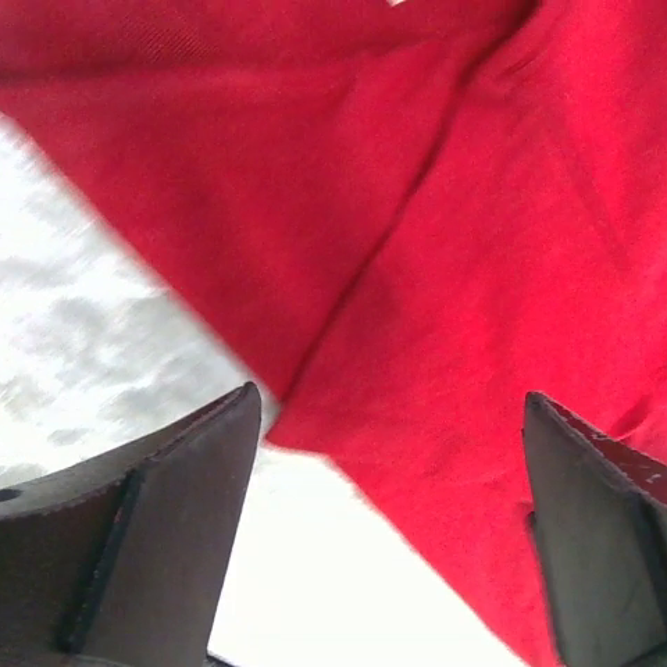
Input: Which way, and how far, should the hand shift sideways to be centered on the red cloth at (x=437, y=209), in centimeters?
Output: right: 1.5 cm
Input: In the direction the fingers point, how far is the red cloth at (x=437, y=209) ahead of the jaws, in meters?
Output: 0.098 m
